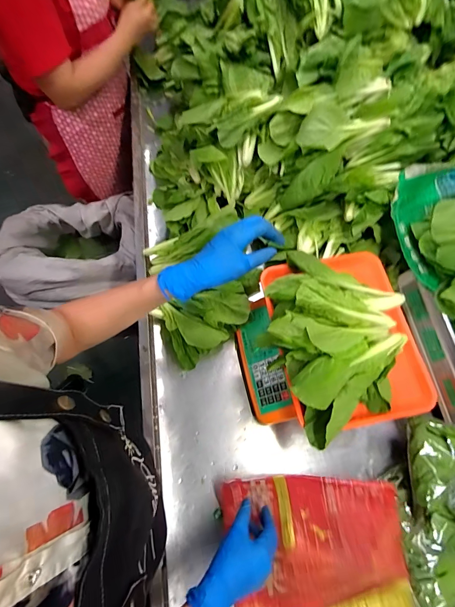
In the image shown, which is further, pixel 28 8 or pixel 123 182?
pixel 123 182

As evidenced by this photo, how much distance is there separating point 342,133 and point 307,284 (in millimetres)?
303

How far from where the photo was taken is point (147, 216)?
799 millimetres

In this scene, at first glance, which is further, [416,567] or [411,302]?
[411,302]

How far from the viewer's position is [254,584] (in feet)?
1.351

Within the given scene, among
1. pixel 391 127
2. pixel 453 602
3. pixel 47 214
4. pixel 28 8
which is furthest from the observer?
pixel 47 214

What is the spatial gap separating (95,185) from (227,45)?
0.610 metres

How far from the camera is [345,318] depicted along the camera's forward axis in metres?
0.504

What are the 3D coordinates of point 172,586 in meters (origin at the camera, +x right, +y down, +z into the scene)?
(-0.088, 0.456, 0.481)

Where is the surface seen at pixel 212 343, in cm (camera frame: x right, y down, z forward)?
(-2.9, 7.9, 60.8)

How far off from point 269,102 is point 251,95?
0.131 ft

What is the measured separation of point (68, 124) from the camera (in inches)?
36.73

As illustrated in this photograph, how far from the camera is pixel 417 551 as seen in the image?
49.5 centimetres

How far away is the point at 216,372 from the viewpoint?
66.1 cm

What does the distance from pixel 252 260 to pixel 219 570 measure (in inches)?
16.04

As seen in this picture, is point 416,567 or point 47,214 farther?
point 47,214

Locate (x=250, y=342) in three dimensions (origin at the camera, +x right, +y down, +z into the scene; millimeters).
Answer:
(43, 78, 626)

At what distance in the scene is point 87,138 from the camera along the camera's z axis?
973mm

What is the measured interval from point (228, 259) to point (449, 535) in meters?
0.520

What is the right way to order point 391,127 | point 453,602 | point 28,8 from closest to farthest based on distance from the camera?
point 453,602
point 391,127
point 28,8

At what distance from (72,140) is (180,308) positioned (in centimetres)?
67.5

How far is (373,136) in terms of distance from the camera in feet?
2.086

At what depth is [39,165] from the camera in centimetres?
204.0
